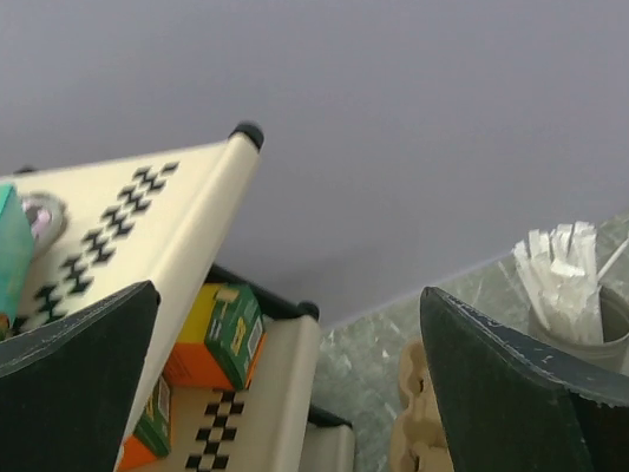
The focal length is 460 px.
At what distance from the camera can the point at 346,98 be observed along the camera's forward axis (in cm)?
59.7

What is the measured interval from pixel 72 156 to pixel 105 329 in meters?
0.482

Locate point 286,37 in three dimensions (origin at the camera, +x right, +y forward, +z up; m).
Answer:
(-0.033, 0.537, 0.231)

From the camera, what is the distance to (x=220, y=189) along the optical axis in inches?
11.52

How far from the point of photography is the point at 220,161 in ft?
1.048

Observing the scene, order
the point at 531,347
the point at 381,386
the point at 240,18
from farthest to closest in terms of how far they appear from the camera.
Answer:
1. the point at 381,386
2. the point at 240,18
3. the point at 531,347

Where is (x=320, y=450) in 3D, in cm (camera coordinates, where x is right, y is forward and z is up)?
(0.7, 56.5, -26.5)

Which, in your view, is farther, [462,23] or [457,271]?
[457,271]

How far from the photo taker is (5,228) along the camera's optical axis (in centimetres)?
23.0

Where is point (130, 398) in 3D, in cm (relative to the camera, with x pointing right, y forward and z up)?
(-5.2, 12.8, -4.6)

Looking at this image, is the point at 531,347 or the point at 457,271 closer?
the point at 531,347

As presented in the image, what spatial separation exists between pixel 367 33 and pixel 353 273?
0.359m

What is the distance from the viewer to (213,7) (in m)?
0.498

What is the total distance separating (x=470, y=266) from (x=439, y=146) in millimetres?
257

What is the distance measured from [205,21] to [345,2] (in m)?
0.163

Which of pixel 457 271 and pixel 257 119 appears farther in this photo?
pixel 457 271

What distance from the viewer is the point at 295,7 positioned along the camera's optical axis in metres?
0.525

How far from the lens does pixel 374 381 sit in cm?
67.8

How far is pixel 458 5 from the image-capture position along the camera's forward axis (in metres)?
0.584

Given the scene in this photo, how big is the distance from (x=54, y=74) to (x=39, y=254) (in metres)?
0.290

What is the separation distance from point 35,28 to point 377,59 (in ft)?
1.252

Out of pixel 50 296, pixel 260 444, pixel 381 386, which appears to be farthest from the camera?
pixel 381 386

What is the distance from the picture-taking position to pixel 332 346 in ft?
2.455
